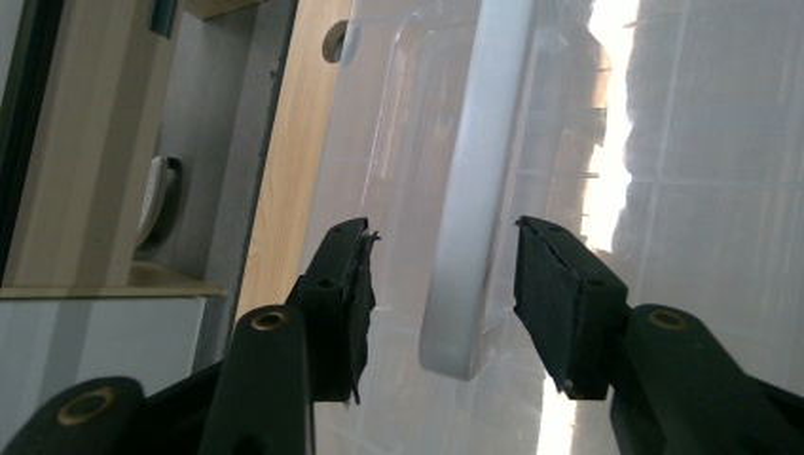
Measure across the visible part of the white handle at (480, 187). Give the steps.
Real size ≈ 1.3 cm
Opposite edges: (447, 182), (504, 191)
Size in the image = √((504 − 447)² + (191 − 182)²) = 58 px
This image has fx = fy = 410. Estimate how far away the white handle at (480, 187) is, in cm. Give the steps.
Depth = focal length × real size ÷ size in the image = 410 × 1.3 ÷ 58 = 9.2 cm
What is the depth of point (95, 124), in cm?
113.6
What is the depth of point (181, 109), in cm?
183.0
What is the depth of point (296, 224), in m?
0.455
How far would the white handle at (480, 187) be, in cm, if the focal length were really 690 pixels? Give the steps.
Depth = focal length × real size ÷ size in the image = 690 × 1.3 ÷ 58 = 15.5 cm
